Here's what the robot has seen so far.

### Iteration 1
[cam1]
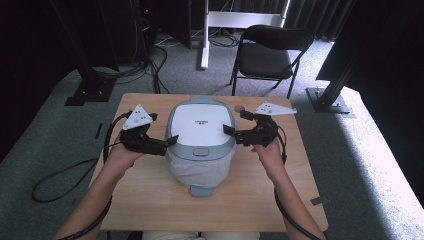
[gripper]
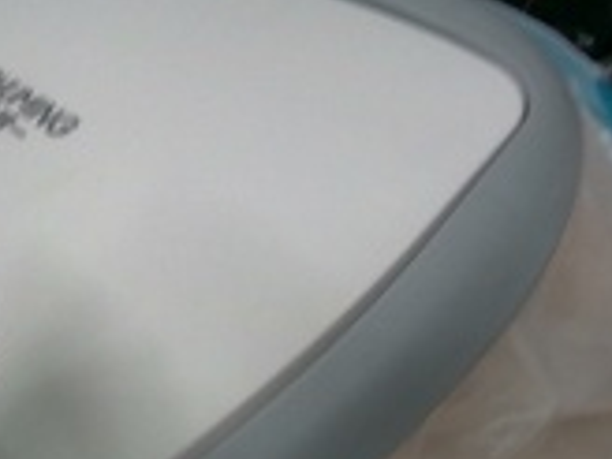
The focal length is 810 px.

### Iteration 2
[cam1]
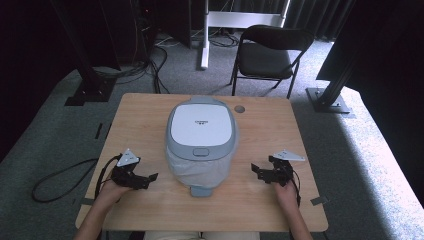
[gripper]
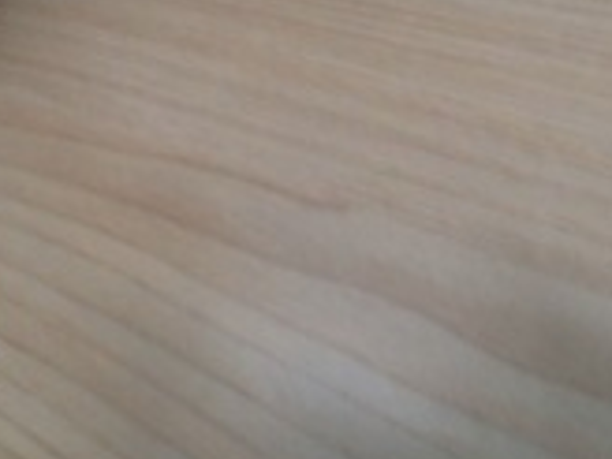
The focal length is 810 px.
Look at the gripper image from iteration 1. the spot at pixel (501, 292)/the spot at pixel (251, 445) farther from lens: spot at pixel (501, 292)
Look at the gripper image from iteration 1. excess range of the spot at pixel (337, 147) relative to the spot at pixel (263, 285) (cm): 2.1
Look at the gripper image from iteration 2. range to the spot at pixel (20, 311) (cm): 15.9
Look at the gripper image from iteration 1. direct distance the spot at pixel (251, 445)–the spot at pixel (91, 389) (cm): 2.2
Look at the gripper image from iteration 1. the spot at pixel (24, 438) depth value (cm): 9.6
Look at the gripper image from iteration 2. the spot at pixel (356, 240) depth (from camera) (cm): 16.1
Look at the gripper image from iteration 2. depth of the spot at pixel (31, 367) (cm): 15.2
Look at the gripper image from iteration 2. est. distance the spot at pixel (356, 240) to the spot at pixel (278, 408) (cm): 3.7
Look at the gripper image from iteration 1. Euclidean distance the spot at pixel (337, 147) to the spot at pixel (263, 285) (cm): 3.2
